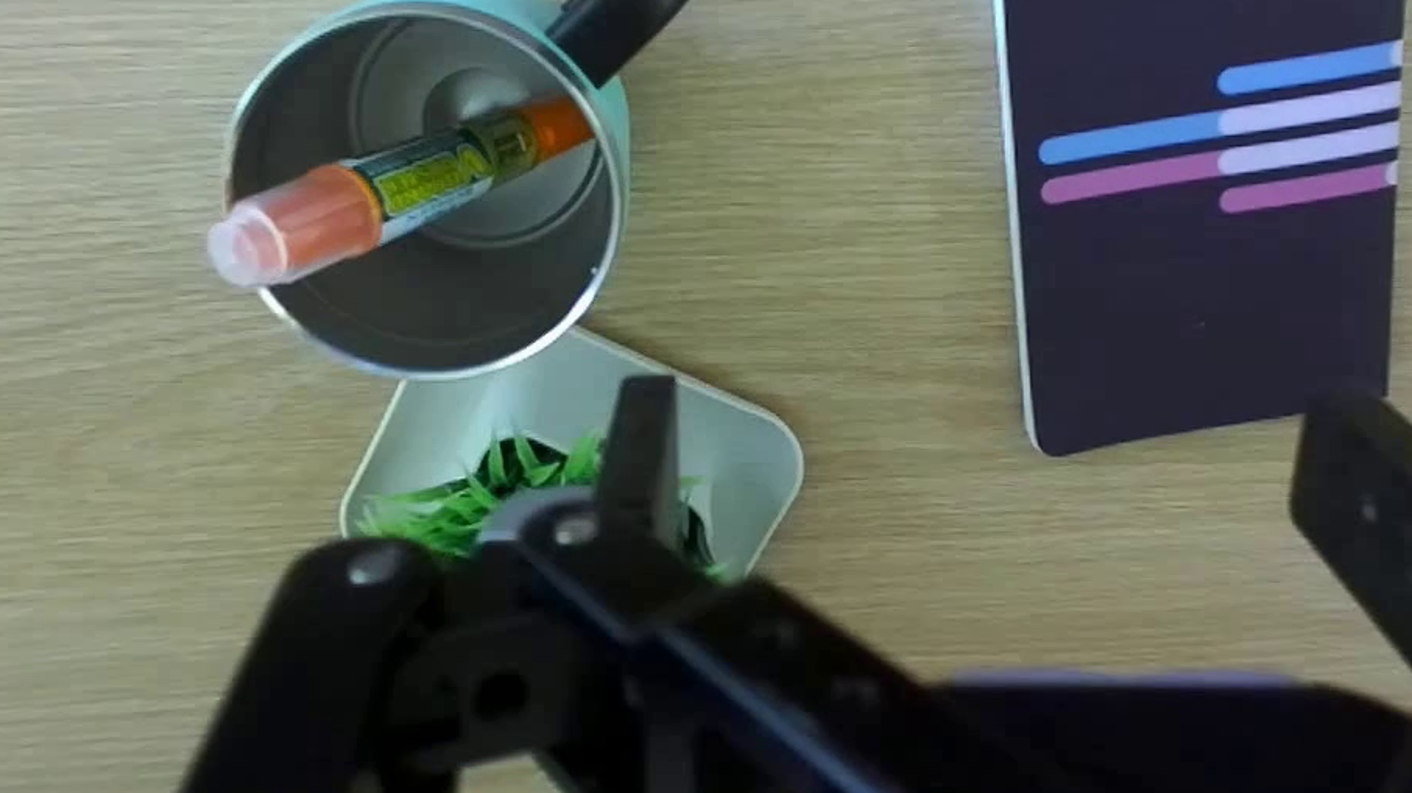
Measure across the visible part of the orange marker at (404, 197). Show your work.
Physical size ≈ 1.9 cm
Endpoints: (386, 152), (416, 227)
Size in the image = sqrt((416 - 386)^2 + (227 - 152)^2) = 81 px
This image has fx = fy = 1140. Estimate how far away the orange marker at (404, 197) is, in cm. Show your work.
Depth = focal length * physical size / size in the image = 1140 * 1.9 / 81 = 26.7 cm
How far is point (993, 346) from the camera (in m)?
0.399
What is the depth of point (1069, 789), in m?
0.074
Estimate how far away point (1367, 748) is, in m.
0.088
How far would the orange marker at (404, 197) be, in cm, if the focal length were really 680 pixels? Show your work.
Depth = focal length * physical size / size in the image = 680 * 1.9 / 81 = 16.0 cm
